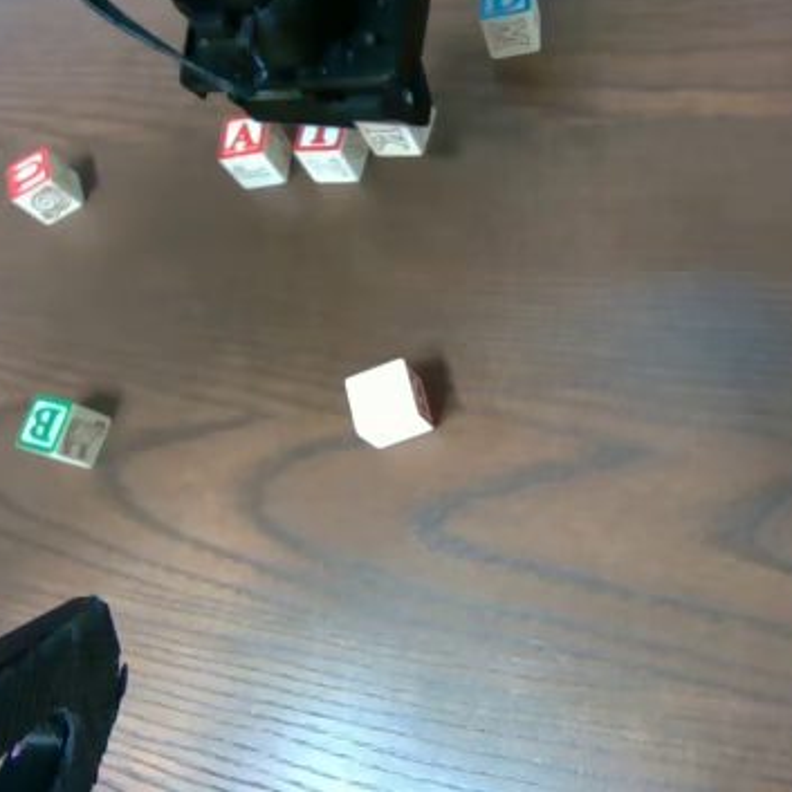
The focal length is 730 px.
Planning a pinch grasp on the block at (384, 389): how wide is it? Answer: 3.5 cm
